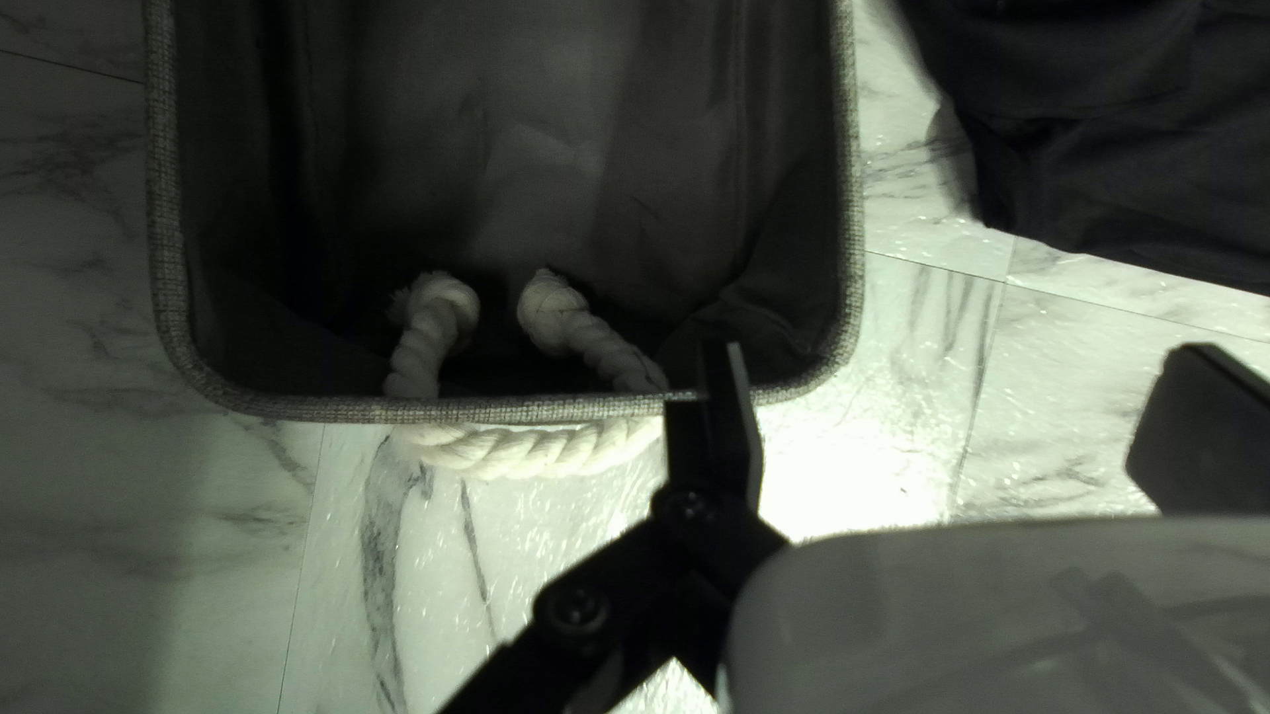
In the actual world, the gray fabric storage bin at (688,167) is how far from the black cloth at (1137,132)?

22.1 centimeters

